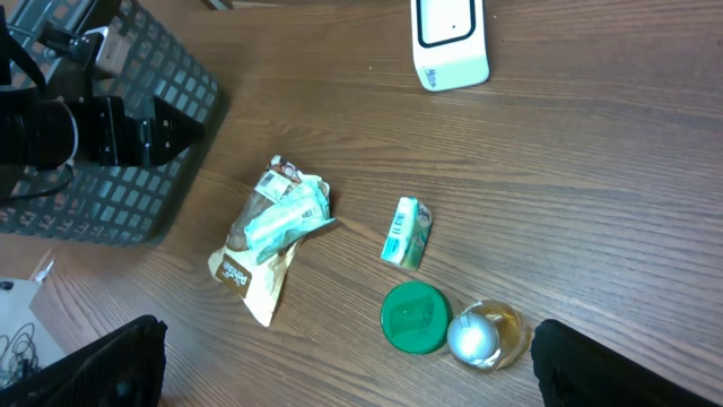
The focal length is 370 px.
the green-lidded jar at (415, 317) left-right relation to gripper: right
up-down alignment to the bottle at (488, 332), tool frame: 10.3 centimeters down
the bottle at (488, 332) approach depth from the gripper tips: 10.7 centimeters
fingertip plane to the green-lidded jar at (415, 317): 19.0 centimeters
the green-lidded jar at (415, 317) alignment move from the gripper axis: 5.1 centimeters to the right and 16.5 centimeters down
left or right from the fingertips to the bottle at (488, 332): right
